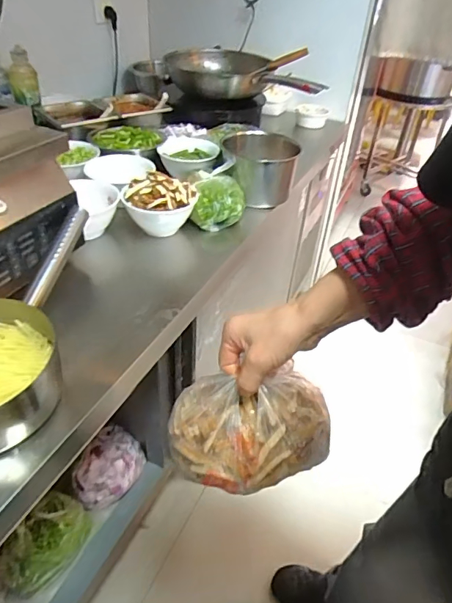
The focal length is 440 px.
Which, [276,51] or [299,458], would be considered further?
[276,51]

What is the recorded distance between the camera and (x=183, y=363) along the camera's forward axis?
2.959 feet

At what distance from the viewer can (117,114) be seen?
1095mm

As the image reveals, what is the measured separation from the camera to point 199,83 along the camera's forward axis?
1181 mm

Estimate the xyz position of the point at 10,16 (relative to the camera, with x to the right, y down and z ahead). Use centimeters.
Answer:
(-57.5, -76.1, 117.2)

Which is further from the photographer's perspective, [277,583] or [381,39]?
[381,39]

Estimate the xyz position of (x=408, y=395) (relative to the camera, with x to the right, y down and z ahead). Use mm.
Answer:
(668, 343, 1608)

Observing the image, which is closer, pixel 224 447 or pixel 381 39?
pixel 224 447

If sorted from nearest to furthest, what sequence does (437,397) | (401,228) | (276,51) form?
(401,228)
(276,51)
(437,397)

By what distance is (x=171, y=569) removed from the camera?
111.0 centimetres

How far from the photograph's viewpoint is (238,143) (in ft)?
3.411

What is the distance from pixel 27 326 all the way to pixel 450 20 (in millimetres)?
1452

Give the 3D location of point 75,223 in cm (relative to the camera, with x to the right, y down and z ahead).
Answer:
(-22.8, -11.9, 66.8)

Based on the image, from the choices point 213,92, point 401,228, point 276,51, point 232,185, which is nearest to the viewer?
point 401,228

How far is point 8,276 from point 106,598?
0.827 meters

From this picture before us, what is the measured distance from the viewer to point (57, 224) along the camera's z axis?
0.679 metres

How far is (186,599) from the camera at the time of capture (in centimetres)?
106.4

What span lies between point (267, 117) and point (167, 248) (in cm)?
84.5

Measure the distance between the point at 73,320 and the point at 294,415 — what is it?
1.416 ft

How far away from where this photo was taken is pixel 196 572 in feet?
3.680

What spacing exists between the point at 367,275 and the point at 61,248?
44.2 centimetres

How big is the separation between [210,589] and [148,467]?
13.28 inches

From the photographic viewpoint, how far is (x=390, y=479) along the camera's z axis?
1.397 m
